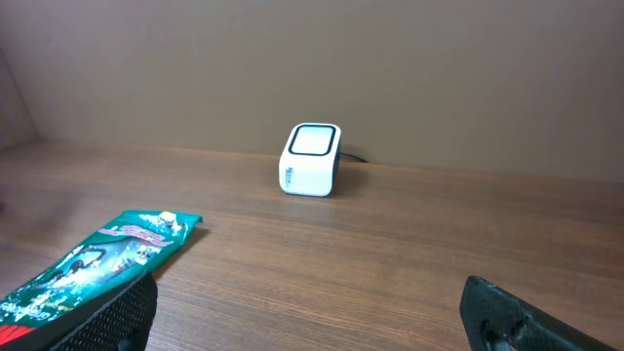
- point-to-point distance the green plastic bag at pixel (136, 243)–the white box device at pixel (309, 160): 27.2 centimetres
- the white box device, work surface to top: 8.7 centimetres
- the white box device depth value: 51.4 centimetres
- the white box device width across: 9.7 centimetres
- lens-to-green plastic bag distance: 40.0 centimetres
